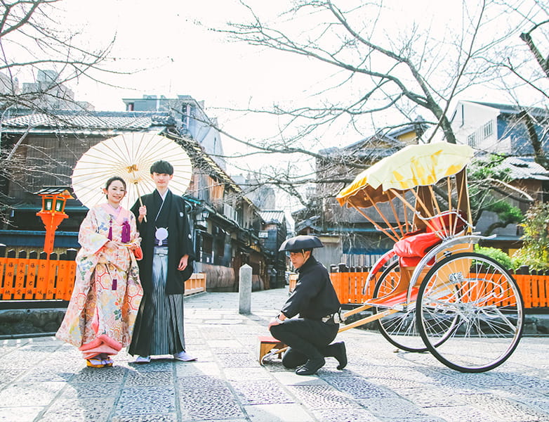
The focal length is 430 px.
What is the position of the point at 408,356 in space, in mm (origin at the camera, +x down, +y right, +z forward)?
(1725, 1592, 5105)

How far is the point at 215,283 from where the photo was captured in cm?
2270

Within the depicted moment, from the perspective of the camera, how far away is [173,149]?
5.15 m

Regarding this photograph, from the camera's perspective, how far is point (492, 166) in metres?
13.2

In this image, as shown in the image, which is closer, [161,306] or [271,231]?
[161,306]

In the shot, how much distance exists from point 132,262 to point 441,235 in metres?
3.35

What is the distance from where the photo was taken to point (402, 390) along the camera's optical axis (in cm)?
346

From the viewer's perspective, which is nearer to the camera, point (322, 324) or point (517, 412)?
point (517, 412)

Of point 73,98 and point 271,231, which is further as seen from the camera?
point 271,231

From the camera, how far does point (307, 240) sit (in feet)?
13.8

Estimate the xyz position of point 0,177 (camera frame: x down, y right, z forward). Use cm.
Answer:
(-146, -1203, 1883)

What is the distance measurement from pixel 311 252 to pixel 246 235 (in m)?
28.3

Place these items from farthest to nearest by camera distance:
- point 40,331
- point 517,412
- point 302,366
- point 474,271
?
point 474,271, point 40,331, point 302,366, point 517,412

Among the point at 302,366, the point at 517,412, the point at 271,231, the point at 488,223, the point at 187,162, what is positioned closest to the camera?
the point at 517,412

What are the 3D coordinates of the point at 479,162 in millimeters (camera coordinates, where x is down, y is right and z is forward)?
(-1544, 6496, 13570)

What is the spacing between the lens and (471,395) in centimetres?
331

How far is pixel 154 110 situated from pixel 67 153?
7.39 m

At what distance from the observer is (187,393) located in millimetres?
3244

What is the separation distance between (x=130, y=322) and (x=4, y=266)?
364cm

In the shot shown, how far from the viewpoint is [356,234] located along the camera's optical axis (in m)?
21.6

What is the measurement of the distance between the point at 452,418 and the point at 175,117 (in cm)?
2192

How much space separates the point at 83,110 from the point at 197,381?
5.66 metres

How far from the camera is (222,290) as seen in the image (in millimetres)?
24766
